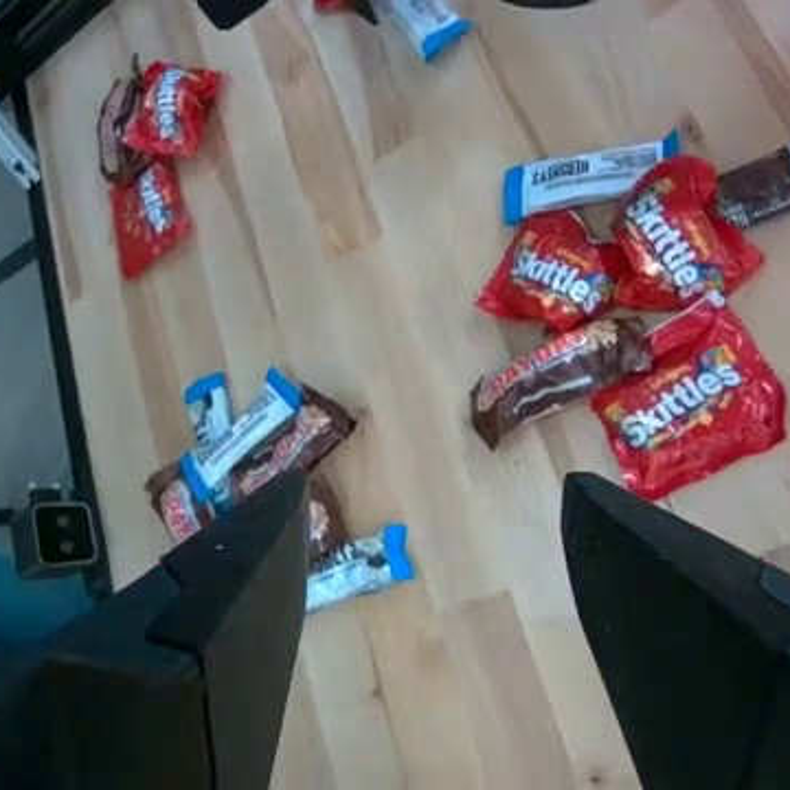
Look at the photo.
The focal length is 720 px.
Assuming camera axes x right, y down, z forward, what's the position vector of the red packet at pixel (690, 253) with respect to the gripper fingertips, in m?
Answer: (0.126, -0.081, 0.211)
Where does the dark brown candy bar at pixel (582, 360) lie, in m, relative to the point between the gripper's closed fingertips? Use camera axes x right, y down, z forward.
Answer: (0.083, -0.033, 0.234)
